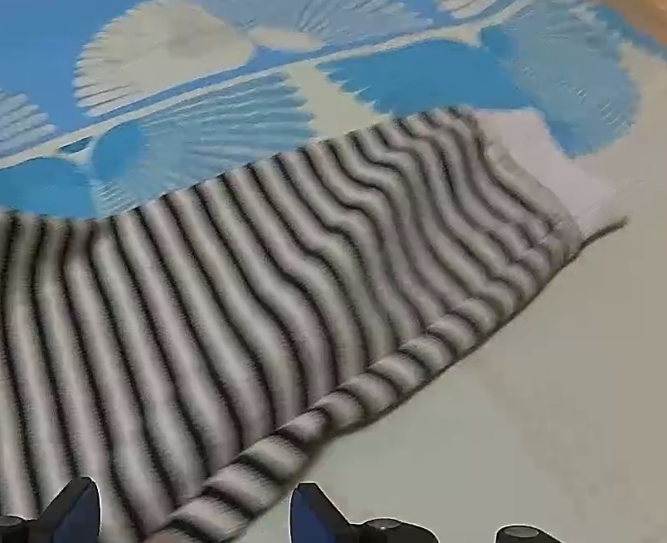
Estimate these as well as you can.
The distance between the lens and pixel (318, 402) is 0.25 metres.
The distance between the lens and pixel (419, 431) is 0.26 metres.
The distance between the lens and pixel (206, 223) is 0.29 metres.
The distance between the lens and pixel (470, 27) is 0.51 metres.
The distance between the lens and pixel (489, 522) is 0.23 metres.
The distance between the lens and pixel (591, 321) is 0.31 metres.
